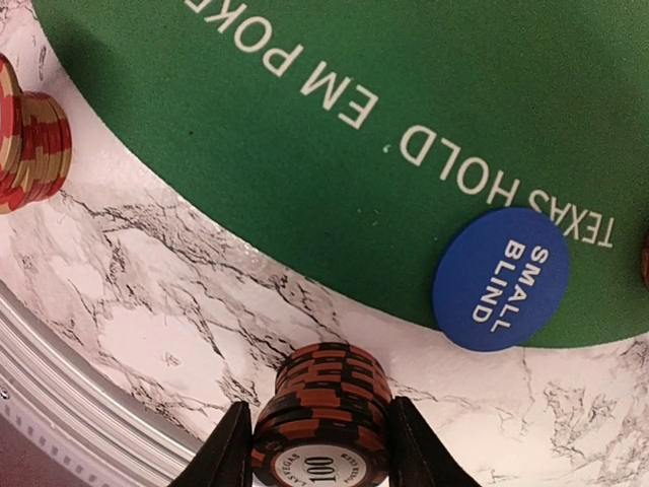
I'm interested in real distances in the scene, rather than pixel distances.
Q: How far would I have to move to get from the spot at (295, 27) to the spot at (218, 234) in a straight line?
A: approx. 63 millimetres
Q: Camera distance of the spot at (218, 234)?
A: approx. 102 millimetres
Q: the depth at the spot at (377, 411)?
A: approx. 87 millimetres
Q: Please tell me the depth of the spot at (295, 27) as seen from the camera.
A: approx. 80 millimetres
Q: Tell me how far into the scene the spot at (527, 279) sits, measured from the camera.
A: approx. 94 millimetres
